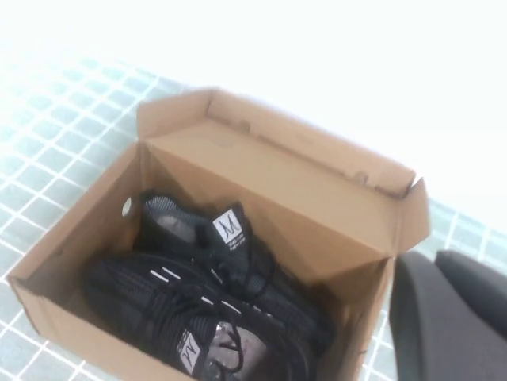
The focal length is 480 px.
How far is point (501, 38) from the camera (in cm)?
54.9
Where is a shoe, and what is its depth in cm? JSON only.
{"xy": [220, 244], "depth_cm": 53.6}
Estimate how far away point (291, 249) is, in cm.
58.8
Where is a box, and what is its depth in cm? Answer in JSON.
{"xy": [335, 208], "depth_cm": 58.4}
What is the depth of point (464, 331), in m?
0.083
